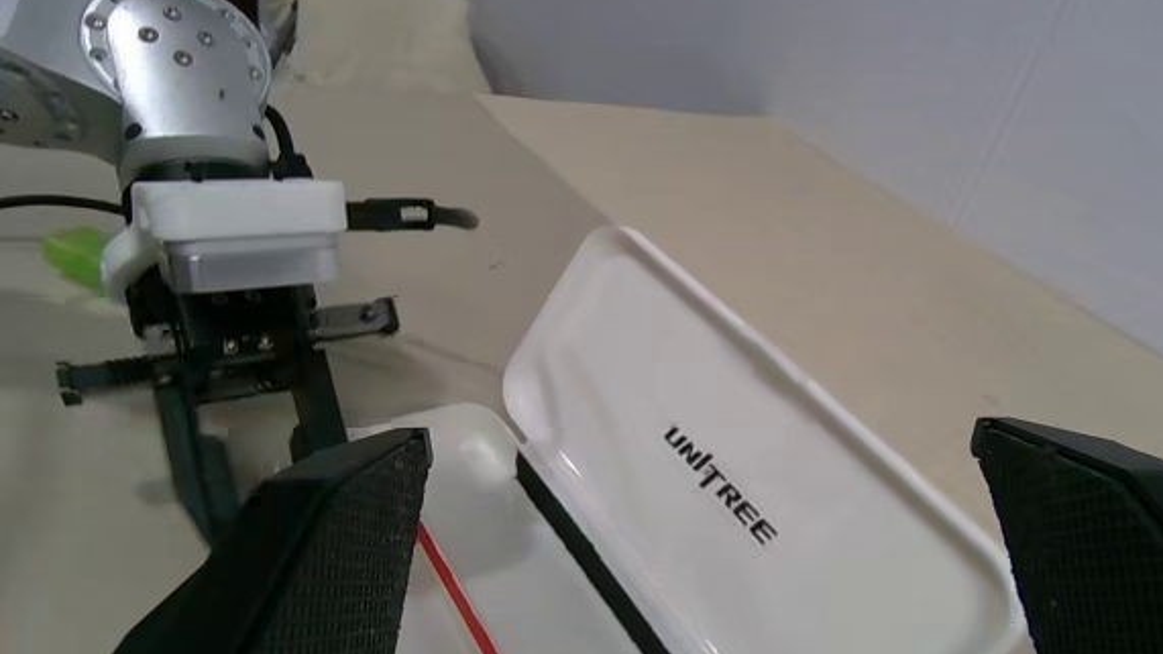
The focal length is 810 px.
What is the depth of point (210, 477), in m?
0.247
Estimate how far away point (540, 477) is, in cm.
31.4
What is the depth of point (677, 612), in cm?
27.1
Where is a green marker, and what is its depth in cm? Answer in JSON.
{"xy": [76, 257], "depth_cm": 34.0}
